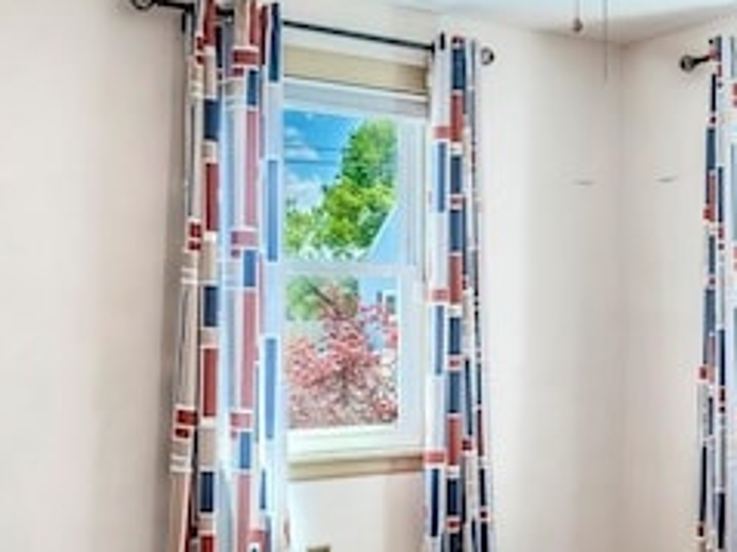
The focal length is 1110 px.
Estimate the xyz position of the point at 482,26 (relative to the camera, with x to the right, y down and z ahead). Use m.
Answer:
(0.47, -1.01, 4.54)

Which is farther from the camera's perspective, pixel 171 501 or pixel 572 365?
pixel 572 365

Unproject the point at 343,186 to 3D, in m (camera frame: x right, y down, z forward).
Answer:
(-0.08, -0.34, 4.35)

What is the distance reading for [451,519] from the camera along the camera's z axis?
4.20m

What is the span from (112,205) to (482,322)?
55.2 inches

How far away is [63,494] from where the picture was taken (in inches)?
150

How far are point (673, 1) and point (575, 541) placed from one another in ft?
7.34

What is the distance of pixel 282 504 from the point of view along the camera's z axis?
3.93 metres

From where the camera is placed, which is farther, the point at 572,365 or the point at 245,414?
the point at 572,365

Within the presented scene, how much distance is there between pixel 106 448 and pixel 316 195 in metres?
1.17

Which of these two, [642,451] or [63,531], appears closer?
[63,531]

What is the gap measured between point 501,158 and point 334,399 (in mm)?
1173

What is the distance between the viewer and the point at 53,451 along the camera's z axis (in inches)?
149

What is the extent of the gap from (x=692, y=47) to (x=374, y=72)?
1.28 m

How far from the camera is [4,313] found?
3.75 meters

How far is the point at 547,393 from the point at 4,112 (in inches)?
88.0

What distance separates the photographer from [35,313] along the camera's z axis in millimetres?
3791

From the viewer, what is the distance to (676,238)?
446 centimetres

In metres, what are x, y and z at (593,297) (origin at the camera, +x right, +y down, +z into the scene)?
(0.96, 0.09, 4.72)

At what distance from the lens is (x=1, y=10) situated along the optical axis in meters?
3.78

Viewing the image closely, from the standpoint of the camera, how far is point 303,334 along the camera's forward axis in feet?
14.0
